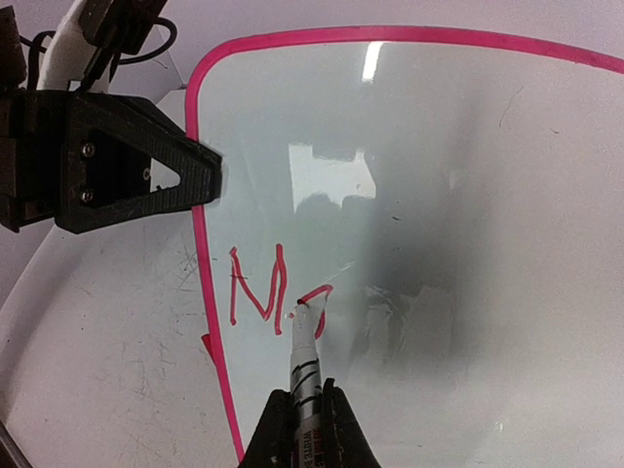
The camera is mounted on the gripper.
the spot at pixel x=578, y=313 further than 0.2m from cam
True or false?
False
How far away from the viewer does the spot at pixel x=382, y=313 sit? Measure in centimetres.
13.1cm
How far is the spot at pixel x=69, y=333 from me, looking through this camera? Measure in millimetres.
351mm
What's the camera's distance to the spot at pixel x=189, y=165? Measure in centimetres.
12.4cm
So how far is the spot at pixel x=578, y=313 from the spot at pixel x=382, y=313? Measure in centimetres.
8.9cm
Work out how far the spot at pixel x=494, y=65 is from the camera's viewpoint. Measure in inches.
3.6in
